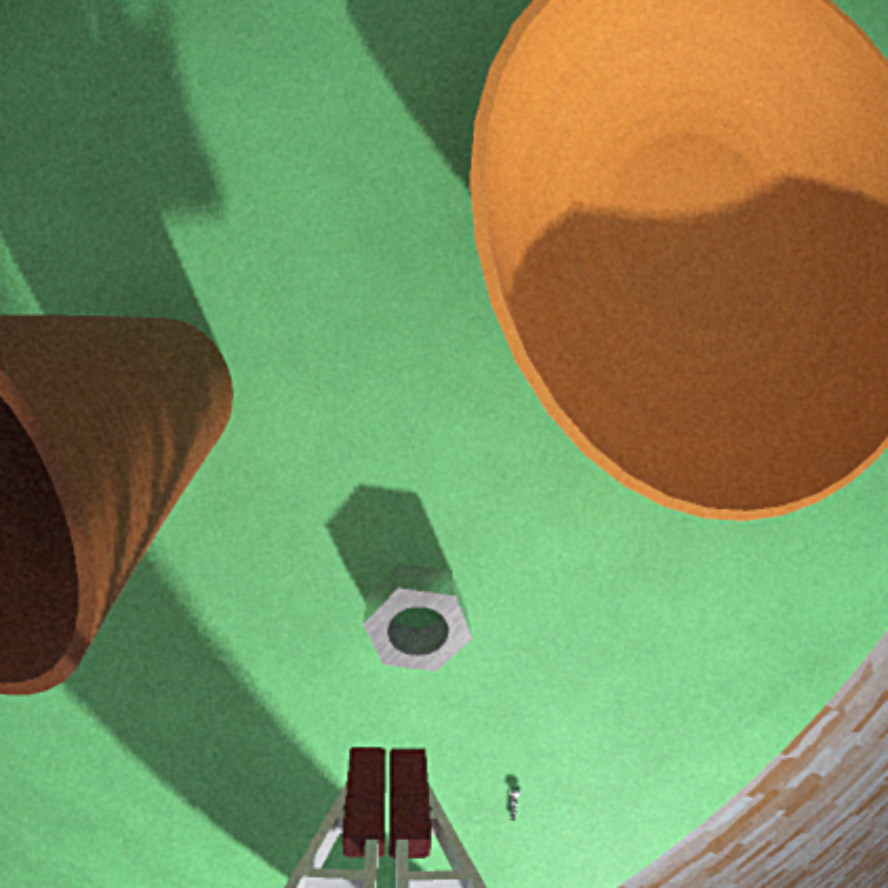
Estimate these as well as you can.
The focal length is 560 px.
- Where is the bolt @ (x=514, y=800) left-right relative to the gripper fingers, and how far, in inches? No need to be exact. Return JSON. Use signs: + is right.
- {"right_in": 2}
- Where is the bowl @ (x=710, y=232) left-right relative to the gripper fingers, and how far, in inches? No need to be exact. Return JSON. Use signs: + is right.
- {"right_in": 4}
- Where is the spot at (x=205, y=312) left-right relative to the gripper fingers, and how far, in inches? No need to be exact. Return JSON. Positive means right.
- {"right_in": -2}
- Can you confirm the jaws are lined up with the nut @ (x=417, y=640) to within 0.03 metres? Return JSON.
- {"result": true}
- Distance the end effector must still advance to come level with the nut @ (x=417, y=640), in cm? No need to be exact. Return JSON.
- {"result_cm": 7}
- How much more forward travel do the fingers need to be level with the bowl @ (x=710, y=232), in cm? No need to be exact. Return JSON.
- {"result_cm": 6}
